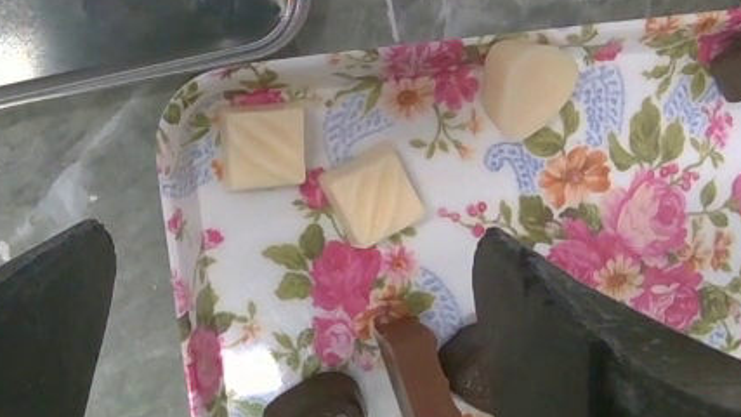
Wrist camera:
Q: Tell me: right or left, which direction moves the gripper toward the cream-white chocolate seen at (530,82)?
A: Right
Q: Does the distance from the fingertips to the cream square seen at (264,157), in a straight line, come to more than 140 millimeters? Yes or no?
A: No
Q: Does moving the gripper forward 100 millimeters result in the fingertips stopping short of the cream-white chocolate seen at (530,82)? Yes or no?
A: No
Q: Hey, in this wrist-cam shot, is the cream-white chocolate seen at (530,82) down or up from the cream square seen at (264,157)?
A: Up
